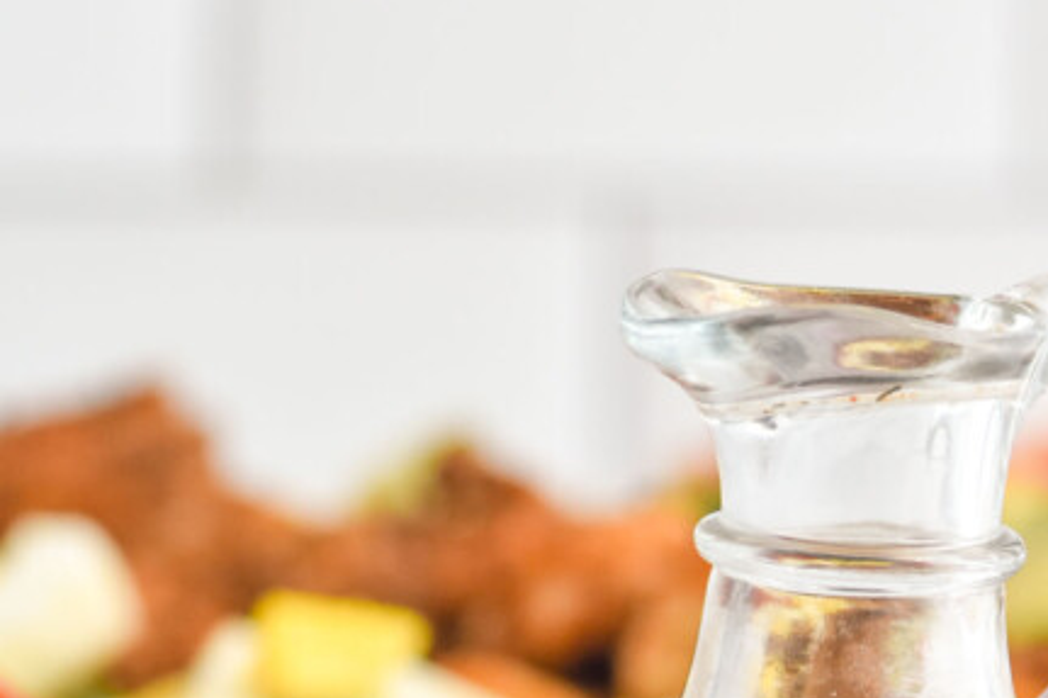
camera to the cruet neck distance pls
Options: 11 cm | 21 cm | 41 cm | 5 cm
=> 41 cm
